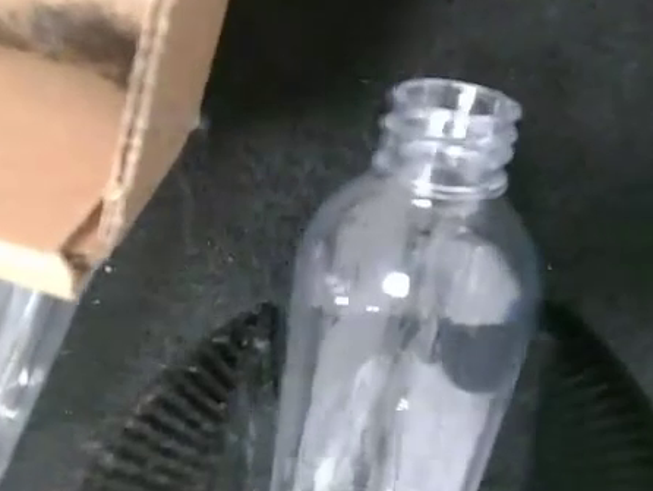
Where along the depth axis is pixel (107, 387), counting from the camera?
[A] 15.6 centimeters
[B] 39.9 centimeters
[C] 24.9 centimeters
A
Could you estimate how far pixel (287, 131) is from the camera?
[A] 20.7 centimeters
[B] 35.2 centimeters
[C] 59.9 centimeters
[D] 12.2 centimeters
D
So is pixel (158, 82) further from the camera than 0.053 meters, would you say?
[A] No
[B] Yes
B
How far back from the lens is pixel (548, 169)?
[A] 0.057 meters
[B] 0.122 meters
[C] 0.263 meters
B
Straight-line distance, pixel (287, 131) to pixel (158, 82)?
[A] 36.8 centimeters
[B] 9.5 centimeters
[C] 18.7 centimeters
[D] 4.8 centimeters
D
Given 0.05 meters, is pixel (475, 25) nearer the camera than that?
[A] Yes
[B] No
B
